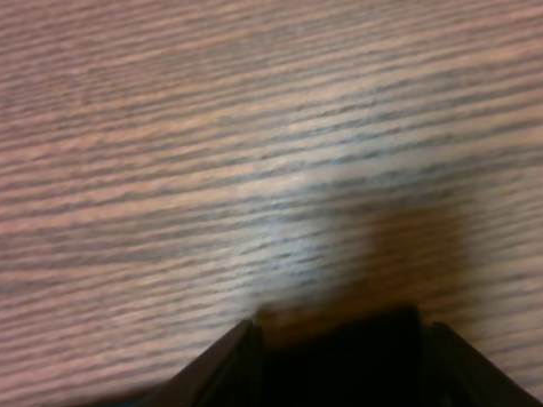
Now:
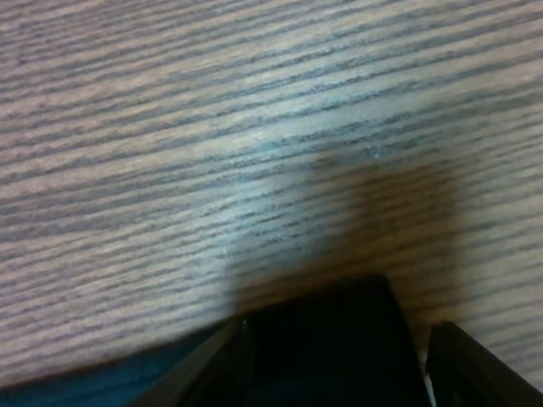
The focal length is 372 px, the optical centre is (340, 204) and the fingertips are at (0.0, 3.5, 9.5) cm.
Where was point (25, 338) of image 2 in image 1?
[59, 366]
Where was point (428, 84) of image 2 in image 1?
[464, 137]
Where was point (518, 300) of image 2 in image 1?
out of view
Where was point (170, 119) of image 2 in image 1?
[218, 160]
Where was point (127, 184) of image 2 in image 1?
[171, 219]
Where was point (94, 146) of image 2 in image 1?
[143, 182]
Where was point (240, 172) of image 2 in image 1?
[280, 213]
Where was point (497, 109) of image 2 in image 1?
[532, 163]
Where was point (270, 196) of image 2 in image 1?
[308, 237]
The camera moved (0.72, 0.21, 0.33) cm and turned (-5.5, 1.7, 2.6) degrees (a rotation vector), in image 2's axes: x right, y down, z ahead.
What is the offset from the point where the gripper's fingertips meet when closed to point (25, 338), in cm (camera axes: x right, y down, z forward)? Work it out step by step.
In image 1: (59, 366)
Lens distortion: small
Without the rotation = (59, 366) rotated by (5.5, -1.7, -2.6) degrees = (59, 341)
Shift in x = 59 - 25 = 34 px
Pixels from centre = 59 - 340 = -281 px
Depth = (focal length * move right - pixels from centre * move ahead) / shift = (372 * 0.72 - (-281) * 0.33) / 34 = (267.84 - (-92.73)) / 34 = 360.57 / 34 = 10.6 cm
Right of the camera = (x - centre x) * depth / focal length = (25 - 340) * 10.6 / 372 = -9.0 cm
Down from the camera = (y - centre y) * depth / focal length = (338 - 204) * 10.6 / 372 = 3.8 cm
From the fingertips = (right, down, depth) - fingertips = (-9.0, 3.8, 10.6) - (0.0, 3.5, 9.5) = (-9.0, 0.3, 1.1) cm
Between the fingers? no
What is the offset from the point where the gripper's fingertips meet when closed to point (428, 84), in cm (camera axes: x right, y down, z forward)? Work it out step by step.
In image 1: (464, 137)
Lens distortion: small
Without the rotation = (464, 137) rotated by (5.5, -1.7, -2.6) degrees = (451, 95)
Shift in x = 451 - 428 = 23 px
Pixels from centre = 451 - 340 = 111 px
Depth = (focal length * move right - pixels from centre * move ahead) / shift = (372 * 0.72 - 111 * 0.33) / 23 = (267.84 - 36.63) / 23 = 231.21 / 23 = 10.1 cm
Right of the camera = (x - centre x) * depth / focal length = (428 - 340) * 10.1 / 372 = 2.4 cm
Down from the camera = (y - centre y) * depth / focal length = (84 - 204) * 10.1 / 372 = -3.3 cm
From the fingertips = (right, down, depth) - fingertips = (2.4, -3.3, 10.1) - (0.0, 3.5, 9.5) = (2.4, -6.8, 0.6) cm
Between the fingers? no
